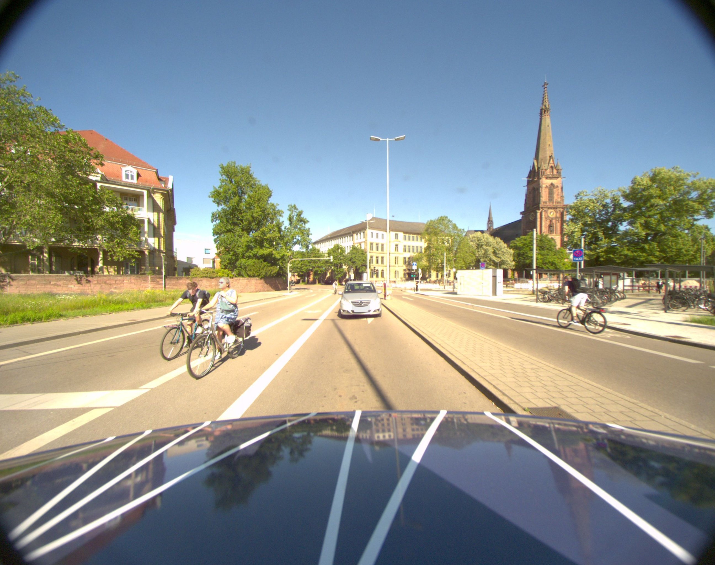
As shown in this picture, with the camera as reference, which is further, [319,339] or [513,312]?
[513,312]

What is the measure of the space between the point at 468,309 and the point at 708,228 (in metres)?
56.0

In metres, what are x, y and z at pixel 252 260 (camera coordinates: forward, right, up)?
(39.25, -16.65, 3.93)

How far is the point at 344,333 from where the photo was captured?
27.3 feet

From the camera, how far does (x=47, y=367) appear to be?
17.9 ft

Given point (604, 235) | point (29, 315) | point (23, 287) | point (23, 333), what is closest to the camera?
point (23, 333)

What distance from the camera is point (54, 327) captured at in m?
9.70

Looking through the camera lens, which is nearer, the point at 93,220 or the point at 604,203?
the point at 93,220

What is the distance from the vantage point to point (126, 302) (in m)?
15.3

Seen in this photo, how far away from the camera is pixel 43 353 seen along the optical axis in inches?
263

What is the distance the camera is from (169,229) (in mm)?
47268

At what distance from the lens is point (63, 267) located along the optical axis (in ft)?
104

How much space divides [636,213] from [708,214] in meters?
7.45

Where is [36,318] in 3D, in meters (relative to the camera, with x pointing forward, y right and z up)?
(9.90, -12.71, -1.31)

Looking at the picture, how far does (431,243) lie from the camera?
247ft

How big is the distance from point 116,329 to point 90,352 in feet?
13.0

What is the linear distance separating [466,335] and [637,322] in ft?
29.7

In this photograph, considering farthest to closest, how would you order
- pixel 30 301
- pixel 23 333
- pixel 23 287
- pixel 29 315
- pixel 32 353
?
pixel 23 287
pixel 30 301
pixel 29 315
pixel 23 333
pixel 32 353

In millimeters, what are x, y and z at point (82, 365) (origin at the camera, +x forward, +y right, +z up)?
(5535, -6090, -1777)

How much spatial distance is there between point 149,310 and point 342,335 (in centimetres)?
1364

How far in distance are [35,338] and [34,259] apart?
35.2m

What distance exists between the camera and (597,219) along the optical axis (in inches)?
2092

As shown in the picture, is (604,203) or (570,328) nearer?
(570,328)
